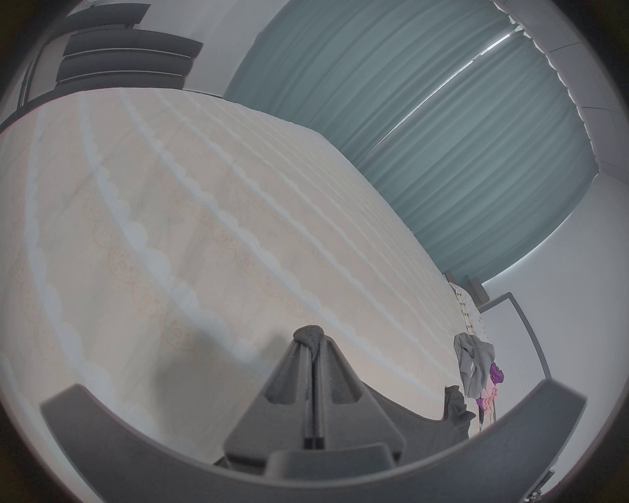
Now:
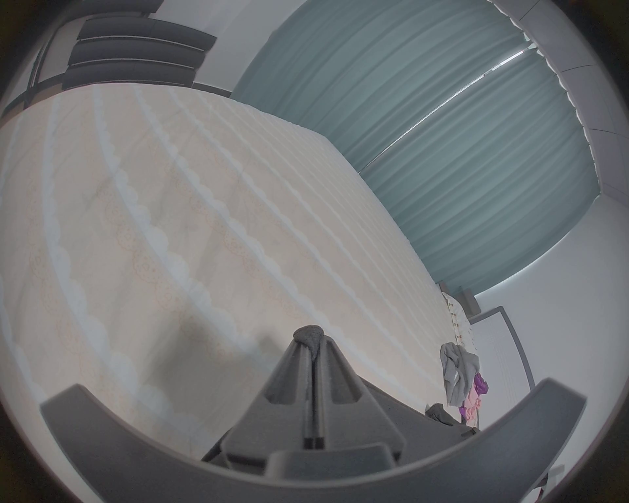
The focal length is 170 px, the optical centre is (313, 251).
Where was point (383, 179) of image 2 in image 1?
[382, 171]
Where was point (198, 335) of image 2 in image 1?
[183, 342]
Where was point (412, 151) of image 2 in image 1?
[408, 141]
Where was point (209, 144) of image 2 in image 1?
[197, 138]
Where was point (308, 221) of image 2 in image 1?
[307, 212]
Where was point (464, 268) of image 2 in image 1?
[469, 256]
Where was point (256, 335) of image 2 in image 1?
[253, 340]
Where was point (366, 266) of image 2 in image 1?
[373, 257]
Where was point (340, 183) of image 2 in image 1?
[338, 176]
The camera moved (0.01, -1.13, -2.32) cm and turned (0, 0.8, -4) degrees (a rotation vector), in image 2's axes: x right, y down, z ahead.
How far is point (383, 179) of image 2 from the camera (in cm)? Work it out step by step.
In image 1: (382, 171)
Lens distortion: too large to triangulate
Depth by eye: about 129.4 cm
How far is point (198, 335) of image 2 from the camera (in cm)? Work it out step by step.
In image 1: (183, 342)
Lens distortion: too large to triangulate
Depth by eye: about 10.3 cm
